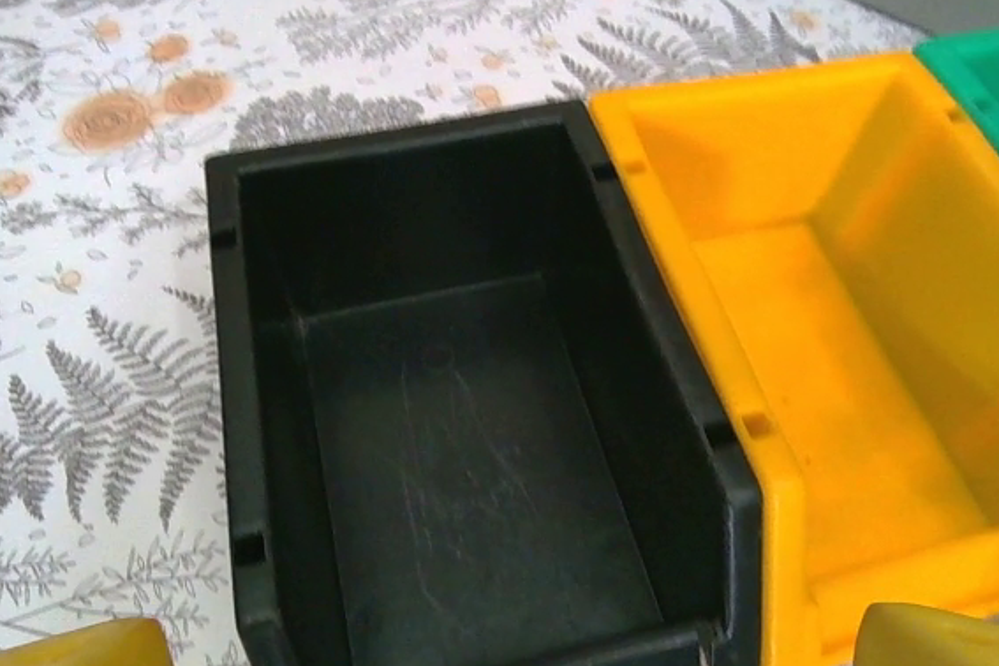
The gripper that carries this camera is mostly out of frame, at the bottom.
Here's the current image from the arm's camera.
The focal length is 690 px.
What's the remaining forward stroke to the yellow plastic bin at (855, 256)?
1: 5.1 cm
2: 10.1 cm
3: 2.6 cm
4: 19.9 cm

4: 19.9 cm

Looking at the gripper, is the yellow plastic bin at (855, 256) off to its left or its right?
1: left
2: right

2: right

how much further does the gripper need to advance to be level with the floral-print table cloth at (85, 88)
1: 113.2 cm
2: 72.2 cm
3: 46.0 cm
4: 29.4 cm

4: 29.4 cm

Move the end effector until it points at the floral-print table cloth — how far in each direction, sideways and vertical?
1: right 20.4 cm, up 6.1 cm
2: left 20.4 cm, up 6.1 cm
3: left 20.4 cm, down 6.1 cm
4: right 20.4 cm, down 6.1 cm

2: left 20.4 cm, up 6.1 cm

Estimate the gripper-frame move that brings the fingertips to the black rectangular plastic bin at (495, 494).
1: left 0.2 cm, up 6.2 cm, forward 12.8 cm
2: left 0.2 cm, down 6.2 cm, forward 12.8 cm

2: left 0.2 cm, down 6.2 cm, forward 12.8 cm

